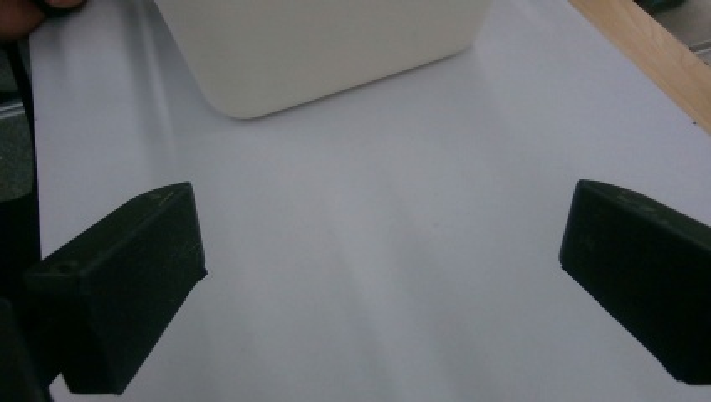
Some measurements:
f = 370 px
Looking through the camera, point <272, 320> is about 0.223 m away.
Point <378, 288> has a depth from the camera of 0.234 m.
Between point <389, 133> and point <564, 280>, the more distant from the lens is point <389, 133>.
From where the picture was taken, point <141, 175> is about 0.265 m away.
